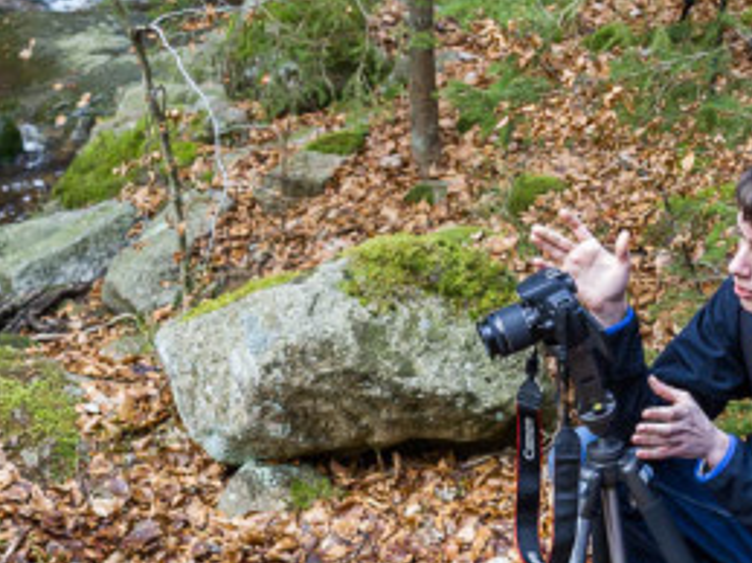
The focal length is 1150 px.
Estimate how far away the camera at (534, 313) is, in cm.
316.0
